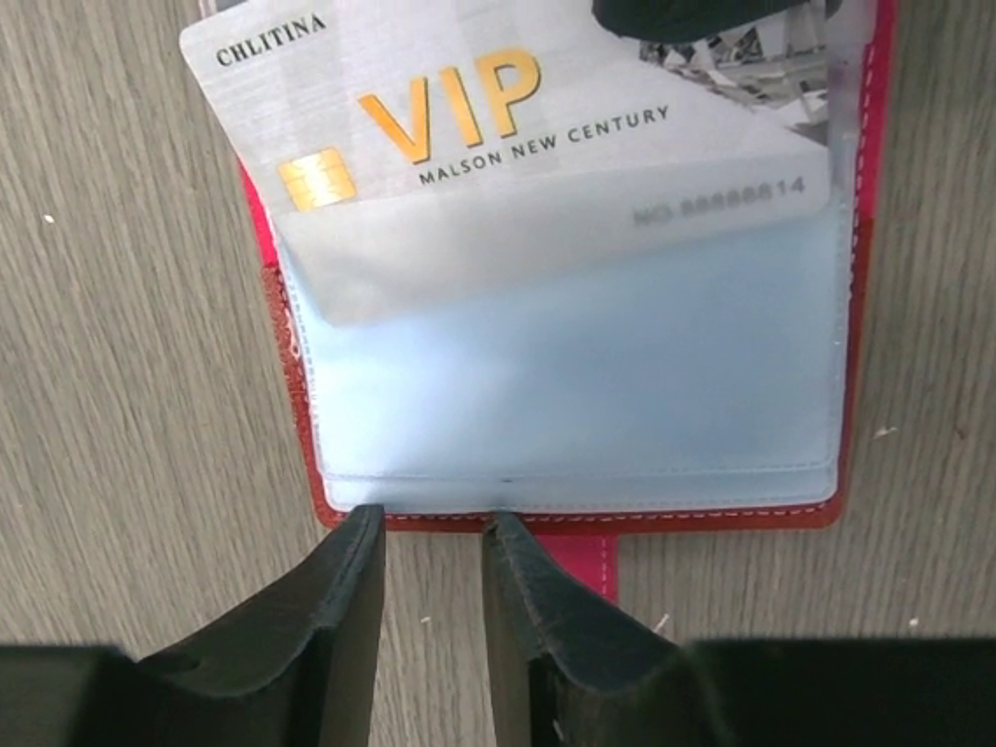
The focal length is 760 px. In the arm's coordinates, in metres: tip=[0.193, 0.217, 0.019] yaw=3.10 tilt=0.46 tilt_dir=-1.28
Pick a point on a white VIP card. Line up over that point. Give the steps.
White VIP card: at (383, 97)
Going straight down, the gripper lands at: (428, 519)
Error right in the image ≈ -0.005 m
Error up in the image ≈ 0.077 m
Image right, in the arm's axes = (cos(yaw), sin(yaw)) = (cos(3.10), sin(3.10)) = (-0.999, 0.042)
Image up, in the arm's axes = (-sin(yaw), cos(yaw)) = (-0.042, -0.999)
Move = error right × image right + error up × image up = -0.005 × (-0.999, 0.042) + 0.077 × (-0.042, -0.999) = (0.002, -0.077) m
New position = tip + move = (0.193, 0.217) + (0.002, -0.077) = (0.195, 0.140) m
Distance to move = √(0.002² + (-0.077)²) = 0.077 m
Lined up before moving (within 0.02 m)? 0.077 ≥ 0.02, so no
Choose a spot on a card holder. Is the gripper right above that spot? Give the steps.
Card holder: at (614, 398)
Going straight down, the gripper lands at: (428, 519)
Error right in the image ≈ 0.033 m
Error up in the image ≈ 0.029 m
Image right, in the arm's axes = (cos(yaw), sin(yaw)) = (cos(3.10), sin(3.10)) = (-0.999, 0.042)
Image up, in the arm's axes = (-sin(yaw), cos(yaw)) = (-0.042, -0.999)
Move = error right × image right + error up × image up = 0.033 × (-0.999, 0.042) + 0.029 × (-0.042, -0.999) = (-0.034, -0.028) m
New position = tip + move = (0.193, 0.217) + (-0.034, -0.028) = (0.159, 0.189) m
Distance to move = √((-0.034)² + (-0.028)²) = 0.044 m
Lined up (within 0.02 m)? 0.044 ≥ 0.02, so no
